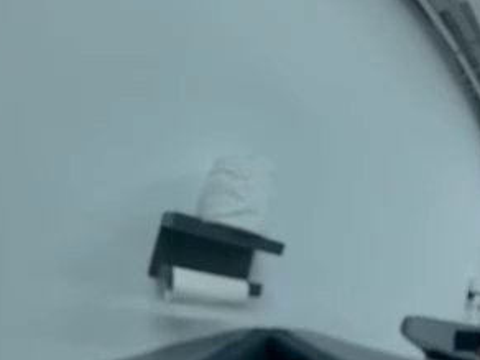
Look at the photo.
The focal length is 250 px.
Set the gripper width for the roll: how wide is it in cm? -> 9.2 cm
